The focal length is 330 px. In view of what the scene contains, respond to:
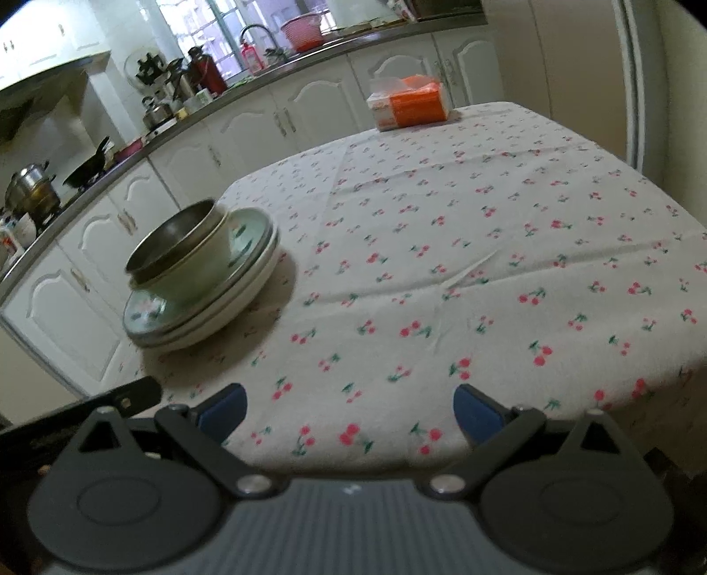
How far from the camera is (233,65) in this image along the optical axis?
4.702ft

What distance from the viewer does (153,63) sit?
3.901 ft

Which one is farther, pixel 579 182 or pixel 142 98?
pixel 142 98

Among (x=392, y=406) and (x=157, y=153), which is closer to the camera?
(x=392, y=406)

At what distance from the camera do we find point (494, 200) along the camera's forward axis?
9.14 inches

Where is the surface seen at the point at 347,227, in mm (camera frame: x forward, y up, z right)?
(274, 72, -5)

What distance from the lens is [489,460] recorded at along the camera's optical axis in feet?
0.204

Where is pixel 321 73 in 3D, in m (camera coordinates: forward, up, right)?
(1.066, 0.954, -0.131)

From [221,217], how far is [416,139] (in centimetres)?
28.3

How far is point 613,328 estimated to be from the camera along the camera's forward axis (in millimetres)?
127

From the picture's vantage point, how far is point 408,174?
1.008 feet

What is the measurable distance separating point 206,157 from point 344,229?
1391 millimetres

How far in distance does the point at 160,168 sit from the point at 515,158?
64.11 inches

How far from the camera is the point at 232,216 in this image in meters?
0.293

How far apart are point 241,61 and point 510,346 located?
203.4cm

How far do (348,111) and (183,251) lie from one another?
125.9 cm

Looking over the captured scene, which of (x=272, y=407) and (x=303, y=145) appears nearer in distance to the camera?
(x=272, y=407)

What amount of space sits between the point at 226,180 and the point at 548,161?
4.808 feet

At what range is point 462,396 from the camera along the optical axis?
0.370ft

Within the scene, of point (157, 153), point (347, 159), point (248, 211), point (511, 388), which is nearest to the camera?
point (511, 388)

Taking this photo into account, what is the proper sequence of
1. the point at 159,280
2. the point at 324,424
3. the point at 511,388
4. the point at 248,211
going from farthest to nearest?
the point at 248,211 > the point at 159,280 > the point at 324,424 > the point at 511,388

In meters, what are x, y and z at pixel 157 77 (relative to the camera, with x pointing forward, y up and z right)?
(1.252, 1.317, -1.103)

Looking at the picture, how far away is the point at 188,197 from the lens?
143.8 centimetres
